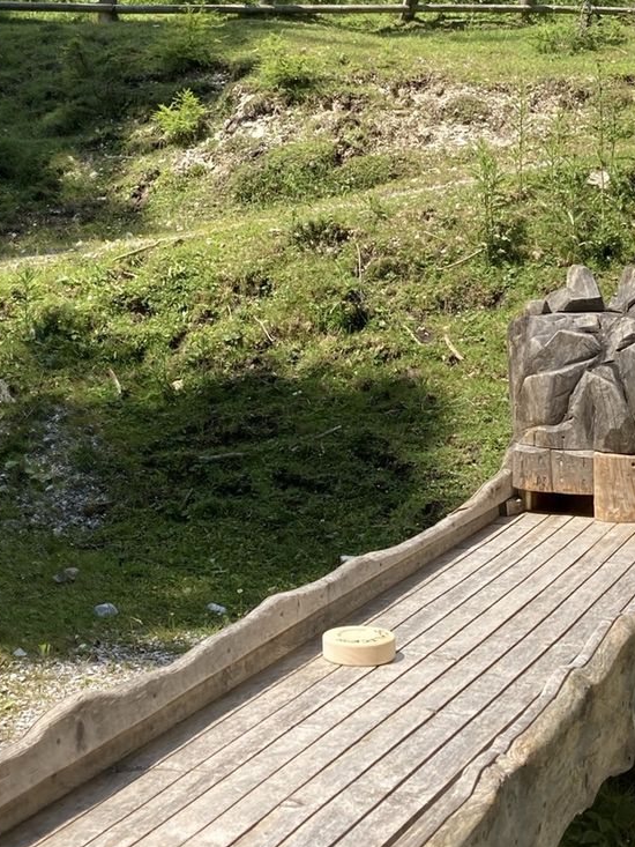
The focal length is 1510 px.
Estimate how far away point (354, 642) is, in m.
4.391
